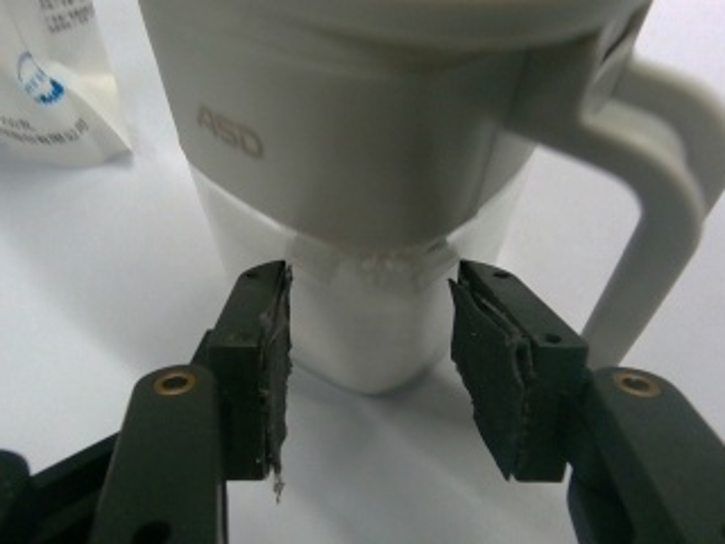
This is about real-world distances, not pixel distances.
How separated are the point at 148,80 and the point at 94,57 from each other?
0.170 ft

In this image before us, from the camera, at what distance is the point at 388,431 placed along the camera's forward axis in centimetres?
13.9

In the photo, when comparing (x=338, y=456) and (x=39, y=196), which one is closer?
(x=338, y=456)

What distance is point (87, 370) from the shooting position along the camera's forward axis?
149 millimetres

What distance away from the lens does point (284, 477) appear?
13.1 centimetres

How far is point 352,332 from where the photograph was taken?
0.374 feet

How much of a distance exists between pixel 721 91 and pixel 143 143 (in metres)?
0.269

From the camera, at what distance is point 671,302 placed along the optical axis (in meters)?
0.167

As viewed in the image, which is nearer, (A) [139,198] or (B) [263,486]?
(B) [263,486]

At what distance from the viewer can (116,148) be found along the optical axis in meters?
0.207

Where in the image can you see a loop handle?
(669, 171)

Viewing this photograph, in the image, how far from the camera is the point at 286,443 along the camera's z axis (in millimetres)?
137

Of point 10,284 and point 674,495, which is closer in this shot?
point 674,495

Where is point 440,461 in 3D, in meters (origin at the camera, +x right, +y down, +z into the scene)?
(0.021, 0.051, 0.135)

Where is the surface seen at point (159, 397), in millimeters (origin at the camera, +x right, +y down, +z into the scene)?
(-27, 17, 64)

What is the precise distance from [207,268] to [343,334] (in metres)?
0.079

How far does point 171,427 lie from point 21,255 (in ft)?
0.525

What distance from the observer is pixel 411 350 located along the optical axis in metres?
0.137
